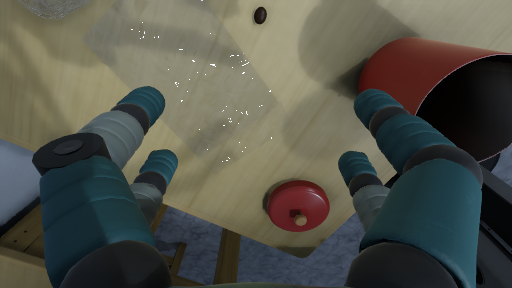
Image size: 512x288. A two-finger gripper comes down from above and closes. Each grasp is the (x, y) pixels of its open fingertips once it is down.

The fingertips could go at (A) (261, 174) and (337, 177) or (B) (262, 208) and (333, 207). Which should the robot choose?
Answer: B

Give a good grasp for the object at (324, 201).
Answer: [[263, 212], [334, 201]]

